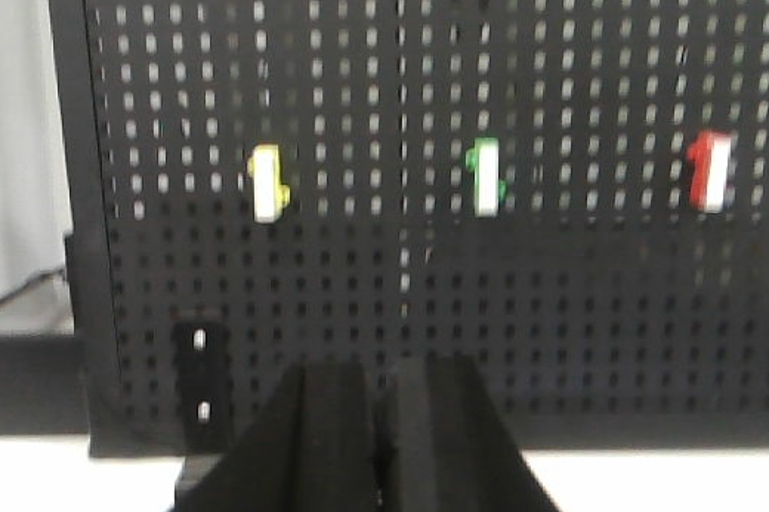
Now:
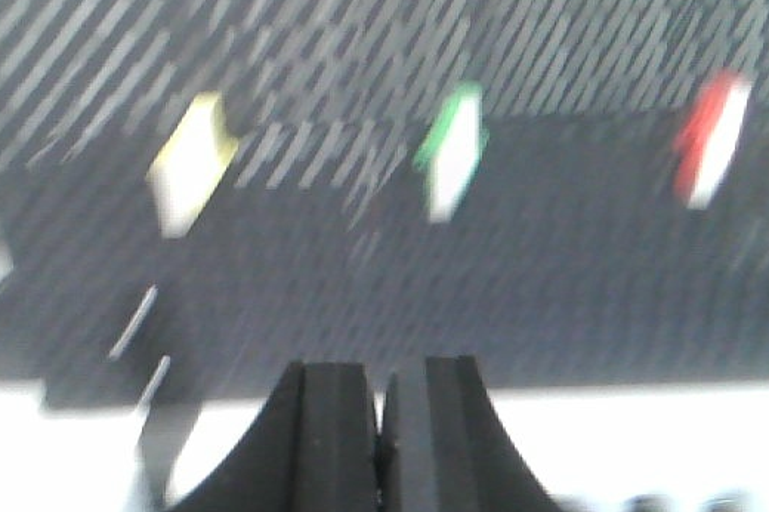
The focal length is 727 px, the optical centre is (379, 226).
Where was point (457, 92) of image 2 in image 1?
[477, 144]
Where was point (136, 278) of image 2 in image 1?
[194, 314]
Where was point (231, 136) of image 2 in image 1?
[284, 184]
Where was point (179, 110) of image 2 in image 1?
[245, 157]
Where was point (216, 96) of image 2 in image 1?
[277, 145]
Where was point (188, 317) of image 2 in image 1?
[238, 351]
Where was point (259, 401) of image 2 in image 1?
hidden
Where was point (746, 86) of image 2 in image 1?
[731, 139]
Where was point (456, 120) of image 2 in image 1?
[481, 164]
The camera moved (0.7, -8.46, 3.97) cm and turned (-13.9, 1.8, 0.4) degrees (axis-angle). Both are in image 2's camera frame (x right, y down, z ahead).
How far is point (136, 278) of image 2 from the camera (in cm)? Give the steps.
Match in image 1: (194, 314)
Lens distortion: small
With the camera's turn undone = (194, 314) rotated by (13.9, -1.8, -0.4) degrees = (169, 138)
Shift in y = 138 - 278 = -140 px
Pixels from centre = 138 - 226 = -88 px
Depth = (focal length * move down - pixels from centre * move ahead) / shift = (727 * (-8.46) - (-88) * 3.97) / (-140) = (-6150.42 - (-349.36)) / (-140) = -5801.06 / (-140) = 41.4 cm
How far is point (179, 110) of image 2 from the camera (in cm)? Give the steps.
Match in image 1: (245, 157)
Lens distortion: small
With the camera's turn undone = (245, 157) rotated by (13.9, -1.8, -0.4) degrees = (212, -29)
Shift in y = -29 - 110 = -139 px
Pixels from centre = -29 - 226 = -255 px
Depth = (focal length * move down - pixels from centre * move ahead) / shift = (727 * (-8.46) - (-255) * 3.97) / (-139) = (-6150.42 - (-1012.35)) / (-139) = -5138.07 / (-139) = 37.0 cm
